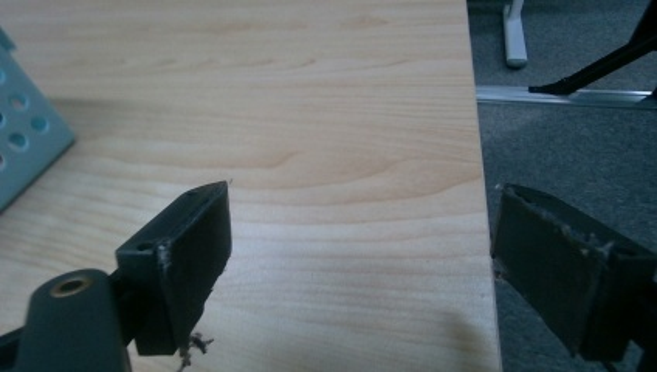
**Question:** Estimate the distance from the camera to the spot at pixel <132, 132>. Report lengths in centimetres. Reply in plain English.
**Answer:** The z-distance from the camera to the spot at pixel <132, 132> is 21.2 cm.

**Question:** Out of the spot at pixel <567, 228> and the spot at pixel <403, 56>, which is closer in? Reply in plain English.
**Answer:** Comparing the spot at pixel <567, 228> and the spot at pixel <403, 56>, the smaller distance from the camera belongs to the spot at pixel <567, 228>.

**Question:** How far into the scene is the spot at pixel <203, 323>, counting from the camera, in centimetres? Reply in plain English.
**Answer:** The spot at pixel <203, 323> has a depth from the camera of 12.4 cm.

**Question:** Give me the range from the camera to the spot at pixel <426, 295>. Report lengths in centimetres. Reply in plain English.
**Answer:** The spot at pixel <426, 295> has a depth from the camera of 12.2 cm.

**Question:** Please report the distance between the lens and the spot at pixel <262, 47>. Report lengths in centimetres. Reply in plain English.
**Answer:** The spot at pixel <262, 47> lies at roughly 27.1 cm from the camera.

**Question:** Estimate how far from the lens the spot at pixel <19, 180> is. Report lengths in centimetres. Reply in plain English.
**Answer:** The camera sees the spot at pixel <19, 180> at a depth of 18.1 cm.

